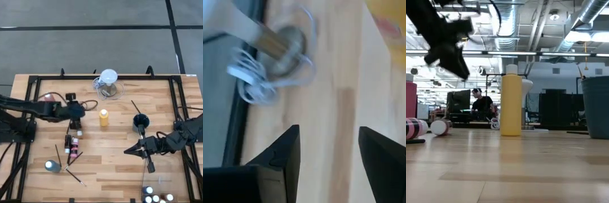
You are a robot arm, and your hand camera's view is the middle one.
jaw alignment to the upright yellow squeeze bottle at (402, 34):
right by 0.059m; up by 0.058m
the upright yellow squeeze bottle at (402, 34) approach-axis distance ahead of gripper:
0.066m
